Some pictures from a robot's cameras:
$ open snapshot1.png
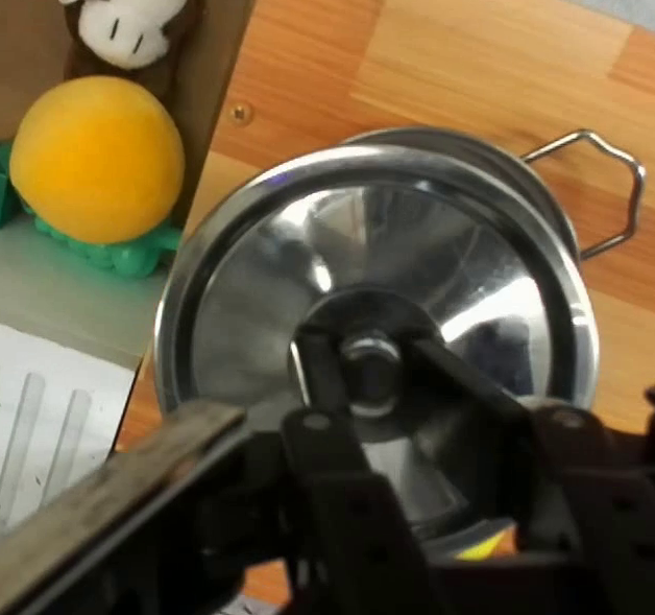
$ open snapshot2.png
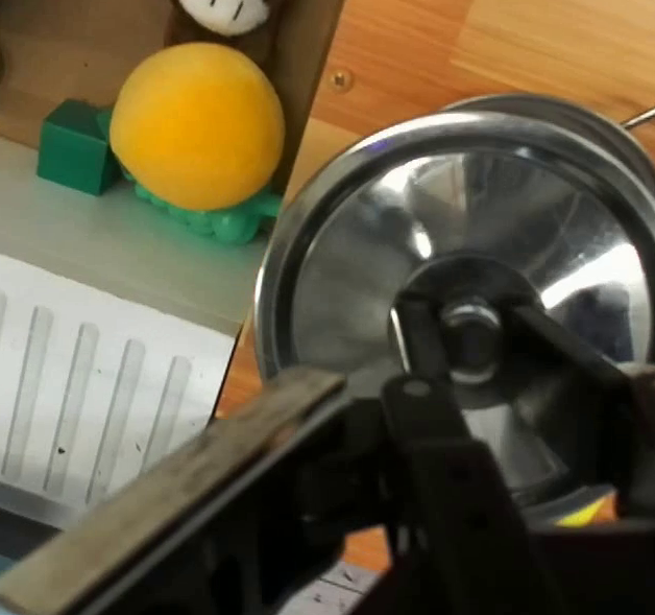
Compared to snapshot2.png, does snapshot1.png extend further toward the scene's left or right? right
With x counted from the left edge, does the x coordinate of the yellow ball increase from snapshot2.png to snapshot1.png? no
